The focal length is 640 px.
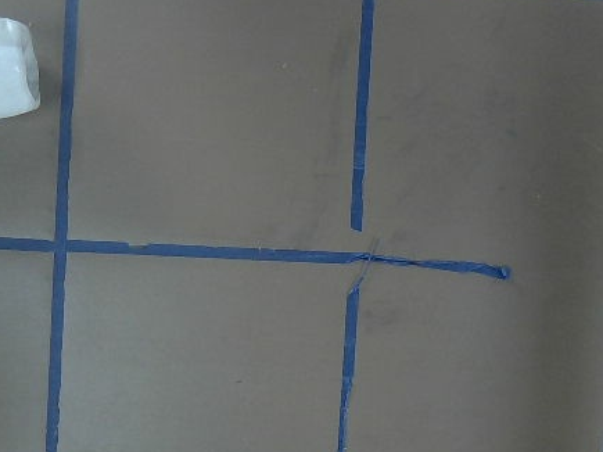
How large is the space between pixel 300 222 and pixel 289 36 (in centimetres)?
15.3

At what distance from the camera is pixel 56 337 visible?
1.719 ft

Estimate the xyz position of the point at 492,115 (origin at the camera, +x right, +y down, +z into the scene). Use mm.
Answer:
(162, -93, 552)

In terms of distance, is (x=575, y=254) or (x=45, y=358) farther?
(x=575, y=254)

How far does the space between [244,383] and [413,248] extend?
0.183 metres

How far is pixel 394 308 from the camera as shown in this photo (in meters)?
0.547

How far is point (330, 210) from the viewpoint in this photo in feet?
1.777

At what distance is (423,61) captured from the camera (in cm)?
54.7

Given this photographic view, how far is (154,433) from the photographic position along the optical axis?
1.743 feet

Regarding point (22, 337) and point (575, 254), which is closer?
point (22, 337)

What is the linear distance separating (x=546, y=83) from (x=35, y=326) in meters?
0.474

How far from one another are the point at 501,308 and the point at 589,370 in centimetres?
9.8

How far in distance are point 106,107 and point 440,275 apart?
31.0 centimetres

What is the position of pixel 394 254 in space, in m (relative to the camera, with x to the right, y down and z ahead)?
(0.079, 0.024, 0.546)

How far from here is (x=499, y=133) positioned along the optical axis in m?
0.552

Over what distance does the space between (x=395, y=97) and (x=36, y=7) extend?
300 mm

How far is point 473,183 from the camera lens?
55.1cm

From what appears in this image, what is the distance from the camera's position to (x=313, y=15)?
53.9 centimetres

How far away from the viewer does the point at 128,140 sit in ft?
1.733

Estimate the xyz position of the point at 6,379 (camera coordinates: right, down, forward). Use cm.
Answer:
(-24.2, 12.6, 52.1)
